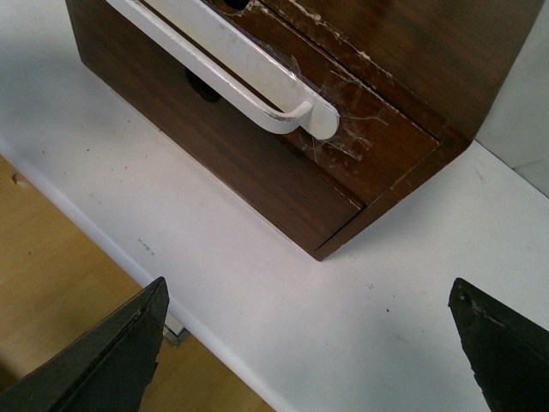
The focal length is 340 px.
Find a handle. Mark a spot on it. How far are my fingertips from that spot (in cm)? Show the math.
Where the fingertips would meet: pixel (301, 286), depth ~ 10.0 cm
Handle: pixel (311, 113), depth ~ 22.3 cm
Ahead = object depth - fingertip depth = 22.3 - 10.0 = 12.3 cm
Right of the fingertips ~ 1.6 cm
Down from the fingertips ~ -8.6 cm
Distance = sqrt(ahead**2 + right**2 + down**2) = sqrt(12.3**2 + 1.6**2 + (-8.6)**2) = 15.1 cm
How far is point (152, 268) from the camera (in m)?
0.309
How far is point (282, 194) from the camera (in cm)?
30.9
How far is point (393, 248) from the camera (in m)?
0.398
